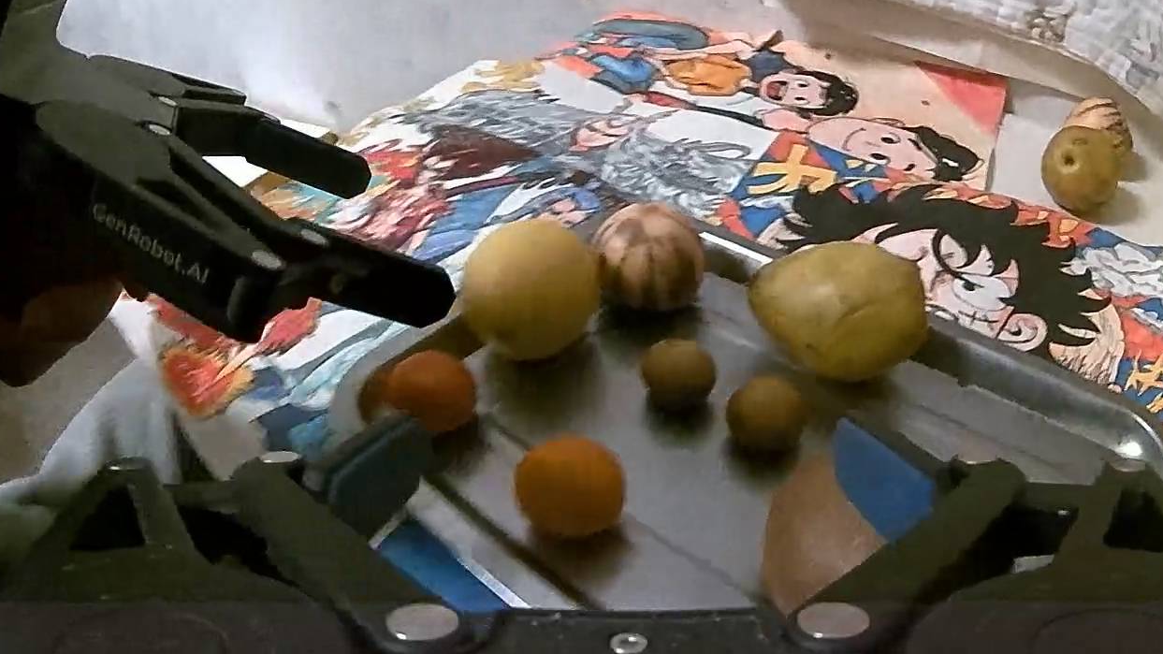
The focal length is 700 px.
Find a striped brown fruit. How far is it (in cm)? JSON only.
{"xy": [647, 255], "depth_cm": 29.8}
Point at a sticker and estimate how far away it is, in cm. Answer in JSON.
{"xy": [1027, 276], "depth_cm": 32.9}
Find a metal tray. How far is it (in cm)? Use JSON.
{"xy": [1081, 385], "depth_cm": 24.3}
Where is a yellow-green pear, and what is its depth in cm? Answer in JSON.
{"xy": [842, 310], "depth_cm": 25.0}
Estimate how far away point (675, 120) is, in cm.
47.8
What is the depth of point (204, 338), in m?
0.30
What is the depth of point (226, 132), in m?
0.23
